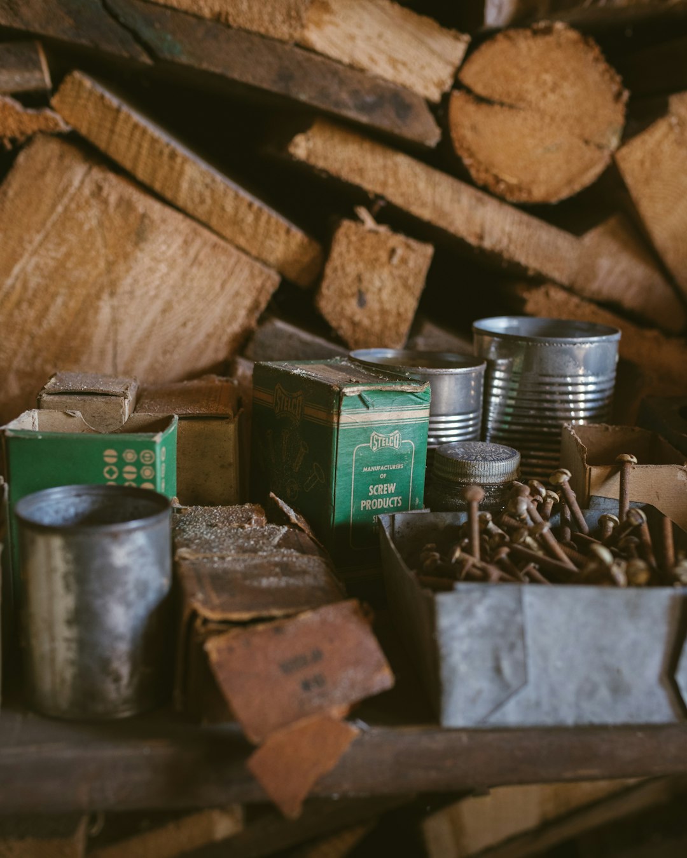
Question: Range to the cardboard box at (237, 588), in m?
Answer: Measured from the camera, the cardboard box at (237, 588) is 0.598m away.

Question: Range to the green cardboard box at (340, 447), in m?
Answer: Measured from the camera, the green cardboard box at (340, 447) is 0.685m away.

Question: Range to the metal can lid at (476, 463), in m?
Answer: Measured from the camera, the metal can lid at (476, 463) is 0.709m away.

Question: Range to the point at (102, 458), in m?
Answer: Measured from the camera, the point at (102, 458) is 0.633m away.

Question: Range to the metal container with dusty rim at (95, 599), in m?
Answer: Measured from the camera, the metal container with dusty rim at (95, 599) is 0.570m away.

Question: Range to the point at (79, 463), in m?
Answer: Measured from the camera, the point at (79, 463) is 0.632m away.

